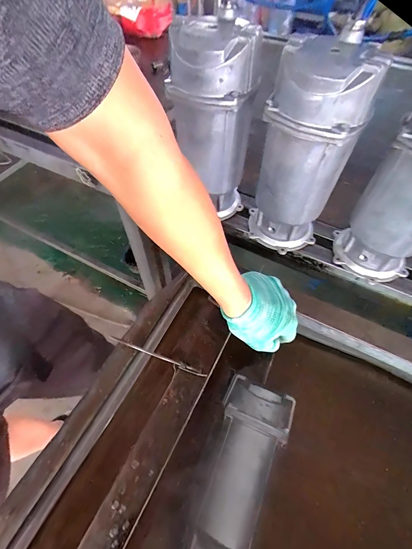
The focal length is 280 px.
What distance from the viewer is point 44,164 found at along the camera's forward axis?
2.492ft

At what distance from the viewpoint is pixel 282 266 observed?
580 mm

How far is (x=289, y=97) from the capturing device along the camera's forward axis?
0.367m

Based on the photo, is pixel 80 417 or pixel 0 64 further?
pixel 80 417

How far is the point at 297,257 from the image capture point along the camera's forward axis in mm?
544

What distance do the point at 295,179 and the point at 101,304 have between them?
130.8 centimetres

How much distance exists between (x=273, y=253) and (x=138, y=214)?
14.22 inches

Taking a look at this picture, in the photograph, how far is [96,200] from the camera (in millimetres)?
1647

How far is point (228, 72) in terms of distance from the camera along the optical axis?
360 millimetres

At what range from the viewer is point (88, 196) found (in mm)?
1649

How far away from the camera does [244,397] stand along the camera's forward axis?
1.575 ft

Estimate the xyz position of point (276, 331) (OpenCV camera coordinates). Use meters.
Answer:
(0.100, 0.081, 0.393)

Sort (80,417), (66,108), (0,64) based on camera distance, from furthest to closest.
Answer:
(80,417), (66,108), (0,64)

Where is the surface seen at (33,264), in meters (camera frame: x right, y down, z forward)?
(-0.904, -0.054, 1.460)

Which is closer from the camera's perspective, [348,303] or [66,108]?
[66,108]

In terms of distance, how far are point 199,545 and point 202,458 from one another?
100 mm

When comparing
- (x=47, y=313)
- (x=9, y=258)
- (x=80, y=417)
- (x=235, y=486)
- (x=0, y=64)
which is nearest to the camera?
(x=0, y=64)

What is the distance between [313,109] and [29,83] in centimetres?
30.7

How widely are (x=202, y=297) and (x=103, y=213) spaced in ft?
4.305

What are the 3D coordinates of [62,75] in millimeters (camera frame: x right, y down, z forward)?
(-88, -122, 171)

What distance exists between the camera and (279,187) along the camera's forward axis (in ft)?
1.438

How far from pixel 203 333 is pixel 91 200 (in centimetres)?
138.1

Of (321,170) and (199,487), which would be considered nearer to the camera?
(321,170)
